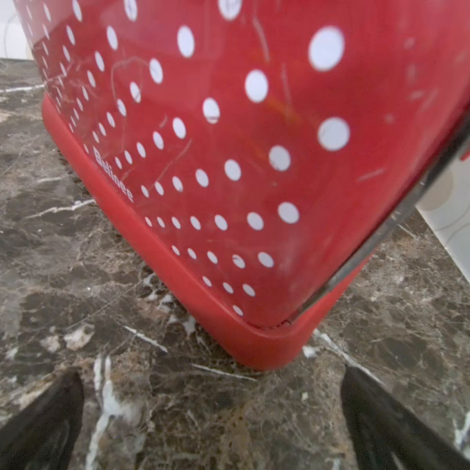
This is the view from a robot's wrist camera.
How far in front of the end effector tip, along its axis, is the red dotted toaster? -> 0.4 inches
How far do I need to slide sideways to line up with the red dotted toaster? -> right 0.4 inches
